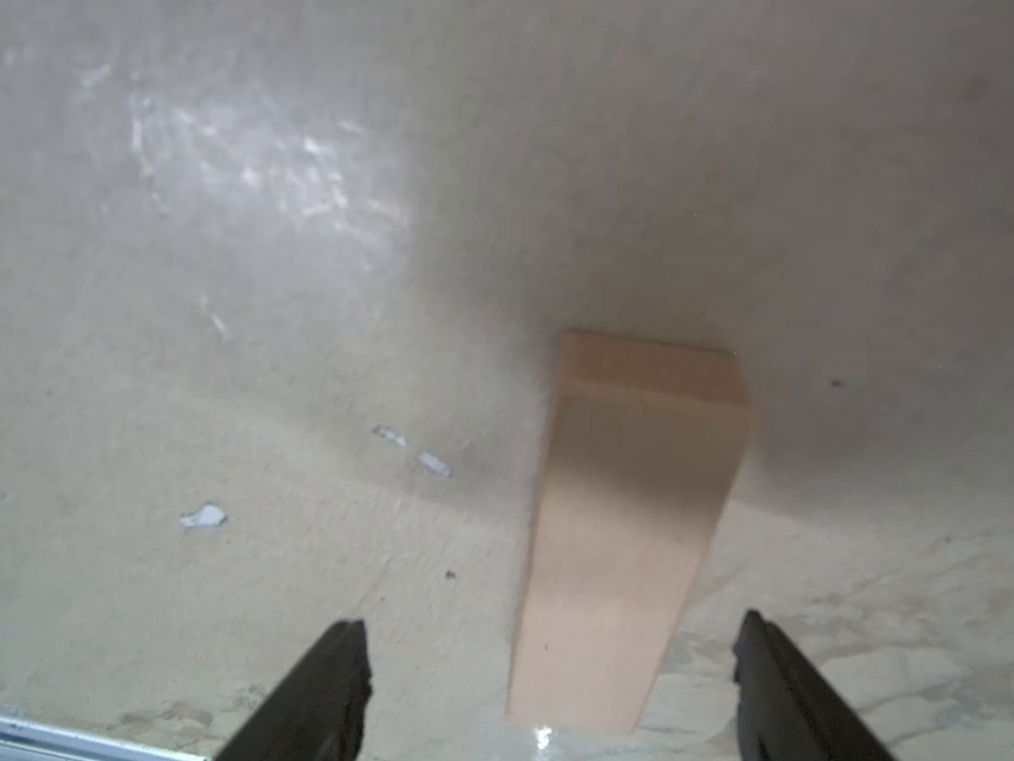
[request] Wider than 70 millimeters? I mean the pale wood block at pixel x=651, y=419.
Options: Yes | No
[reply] No
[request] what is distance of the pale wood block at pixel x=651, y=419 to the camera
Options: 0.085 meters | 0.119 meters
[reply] 0.085 meters
